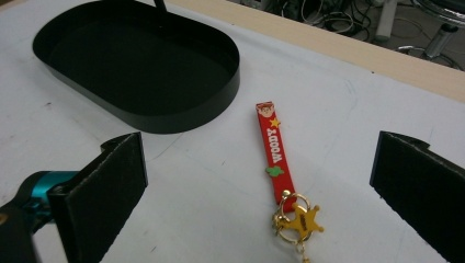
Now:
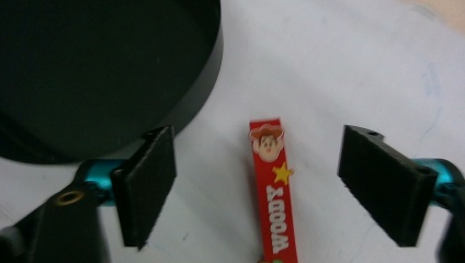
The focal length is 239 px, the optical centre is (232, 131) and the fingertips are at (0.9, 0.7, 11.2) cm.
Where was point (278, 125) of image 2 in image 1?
[270, 103]
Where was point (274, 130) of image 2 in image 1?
[268, 104]
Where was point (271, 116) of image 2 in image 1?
[267, 100]
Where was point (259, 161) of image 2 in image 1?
[262, 117]
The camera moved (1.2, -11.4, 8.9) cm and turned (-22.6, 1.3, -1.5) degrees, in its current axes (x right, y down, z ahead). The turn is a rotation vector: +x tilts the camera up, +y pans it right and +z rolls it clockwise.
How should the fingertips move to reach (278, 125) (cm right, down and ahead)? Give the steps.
In image 1: (270, 103)
Lens distortion: small
Without the rotation = (270, 103) rotated by (22.6, -1.3, 1.5) degrees = (271, -2)
Parallax in y = -2 - 125 = -127 px
Pixels from centre = -2 - 131 = -133 px
Depth = (focal length × move down - pixels from centre × move ahead) / parallax = (239 × (-11.4) - (-133) × 8.9) / (-127) = (-2724.6 - (-1183.7)) / (-127) = -1540.9 / (-127) = 12.1 cm
Right of the camera = (x - centre x) × depth / focal length = (278 - 232) × 12.1 / 239 = 2.3 cm
Down from the camera = (y - centre y) × depth / focal length = (125 - 131) × 12.1 / 239 = -0.3 cm
From the fingertips = (right, down, depth) - fingertips = (2.3, -0.3, 12.1) - (0.9, 0.7, 11.2) = (1.4, -1.0, 0.9) cm
Between the fingers? maybe
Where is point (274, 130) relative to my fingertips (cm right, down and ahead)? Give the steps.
In image 1: (268, 104)
Lens distortion: small
Without the rotation = (268, 104) rotated by (22.6, -1.3, 1.5) degrees = (269, 0)
Parallax in y = 0 - 130 = -130 px
Pixels from centre = 0 - 131 = -131 px
Depth = (focal length × move down - pixels from centre × move ahead) / parallax = (239 × (-11.4) - (-131) × 8.9) / (-130) = (-2724.6 - (-1165.9)) / (-130) = -1558.7 / (-130) = 12.0 cm
Right of the camera = (x - centre x) × depth / focal length = (274 - 232) × 12.0 / 239 = 2.1 cm
Down from the camera = (y - centre y) × depth / focal length = (130 - 131) × 12.0 / 239 = -0.1 cm
From the fingertips = (right, down, depth) - fingertips = (2.1, -0.1, 12.0) - (0.9, 0.7, 11.2) = (1.2, -0.8, 0.8) cm
Between the fingers? maybe
